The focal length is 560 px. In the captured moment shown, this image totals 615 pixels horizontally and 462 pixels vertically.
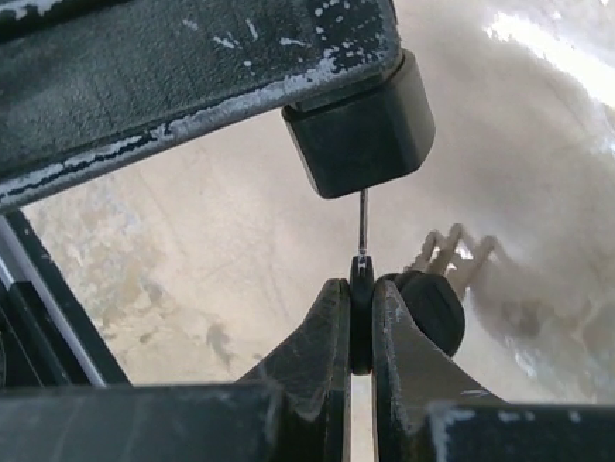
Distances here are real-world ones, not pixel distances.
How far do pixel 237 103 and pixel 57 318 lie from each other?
1.164 ft

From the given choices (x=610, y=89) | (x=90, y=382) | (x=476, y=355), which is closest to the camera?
(x=610, y=89)

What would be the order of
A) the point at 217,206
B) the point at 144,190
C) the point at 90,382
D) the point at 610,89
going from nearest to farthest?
the point at 610,89, the point at 217,206, the point at 144,190, the point at 90,382

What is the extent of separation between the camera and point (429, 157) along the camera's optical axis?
0.218 meters

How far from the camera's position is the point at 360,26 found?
0.085 m

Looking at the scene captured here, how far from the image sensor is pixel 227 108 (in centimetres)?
8.6

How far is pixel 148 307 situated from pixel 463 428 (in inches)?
12.30

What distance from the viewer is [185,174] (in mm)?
309

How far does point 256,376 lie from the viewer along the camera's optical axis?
0.084 metres

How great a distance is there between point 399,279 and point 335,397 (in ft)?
0.334

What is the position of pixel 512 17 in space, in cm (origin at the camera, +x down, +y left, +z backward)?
(-7.9, -7.6, -19.7)

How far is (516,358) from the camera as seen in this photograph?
0.194m

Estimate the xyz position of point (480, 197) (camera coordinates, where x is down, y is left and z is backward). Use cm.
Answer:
(-1.3, -6.5, -20.4)

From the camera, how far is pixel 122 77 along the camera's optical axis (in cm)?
8.6

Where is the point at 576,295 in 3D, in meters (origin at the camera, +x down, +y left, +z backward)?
(0.022, -0.092, -0.182)

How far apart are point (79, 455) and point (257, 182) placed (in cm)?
24.6

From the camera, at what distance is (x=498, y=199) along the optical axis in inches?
7.85

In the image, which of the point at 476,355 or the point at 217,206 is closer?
the point at 476,355

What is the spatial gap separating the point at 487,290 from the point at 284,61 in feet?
0.472

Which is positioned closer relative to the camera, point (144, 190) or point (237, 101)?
point (237, 101)

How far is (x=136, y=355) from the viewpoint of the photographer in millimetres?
333

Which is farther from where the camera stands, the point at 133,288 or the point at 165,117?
the point at 133,288

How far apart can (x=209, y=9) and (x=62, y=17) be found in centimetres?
2.1
